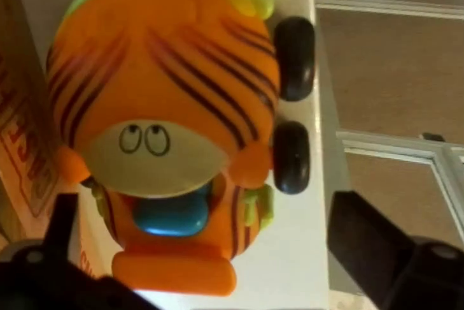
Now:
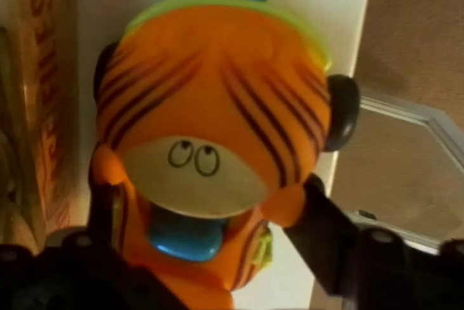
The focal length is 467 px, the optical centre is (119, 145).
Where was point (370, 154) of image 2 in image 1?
[446, 66]
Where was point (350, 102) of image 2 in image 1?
[305, 46]
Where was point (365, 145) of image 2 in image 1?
[439, 56]
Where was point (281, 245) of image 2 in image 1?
[285, 201]
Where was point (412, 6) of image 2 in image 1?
out of view
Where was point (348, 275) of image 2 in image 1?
on the gripper
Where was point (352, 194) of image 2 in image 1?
[433, 112]
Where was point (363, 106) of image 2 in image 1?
[428, 15]
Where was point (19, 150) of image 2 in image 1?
out of view
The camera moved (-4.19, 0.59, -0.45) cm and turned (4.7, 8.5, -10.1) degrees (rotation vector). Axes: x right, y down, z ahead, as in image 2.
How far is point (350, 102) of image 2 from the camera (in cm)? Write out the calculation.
In image 1: (305, 46)
Lens distortion: small
Corrected for the turn = (305, 46) rotated by (-4.7, -8.5, 10.1) degrees = (238, 115)
Disparity in x = 238 - 350 = -112 px
Pixels from centre = 238 - 119 = 119 px
Depth = (focal length * move right - pixels from centre * move ahead) / disparity = (467 * (-4.19) - 119 * (-0.45)) / (-112) = (-1956.73 - (-53.55)) / (-112) = -1903.18 / (-112) = 17.0 cm
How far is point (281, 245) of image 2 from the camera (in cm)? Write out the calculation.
In image 1: (285, 201)
Lens distortion: small
Corrected for the turn = (285, 201) rotated by (-4.7, -8.5, 10.1) degrees = (197, 259)
Disparity in x = 197 - 281 = -84 px
Pixels from centre = 197 - 119 = 78 px
Depth = (focal length * move right - pixels from centre * move ahead) / disparity = (467 * (-4.19) - 78 * (-0.45)) / (-84) = (-1956.73 - (-35.1)) / (-84) = -1921.63 / (-84) = 22.9 cm
